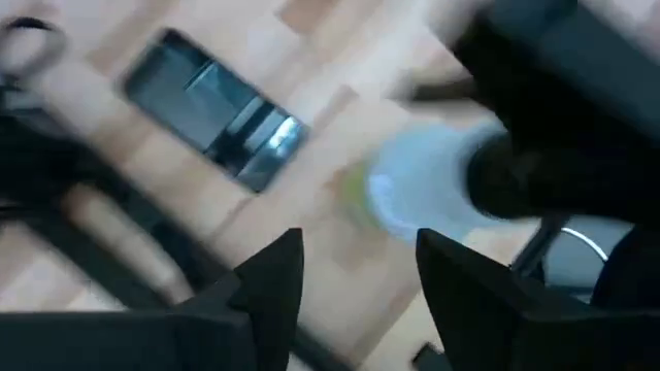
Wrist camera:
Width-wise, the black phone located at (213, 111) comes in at 7.8 cm.
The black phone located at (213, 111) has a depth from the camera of 30.4 cm.
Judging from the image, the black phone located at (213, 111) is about 15.5 cm long.
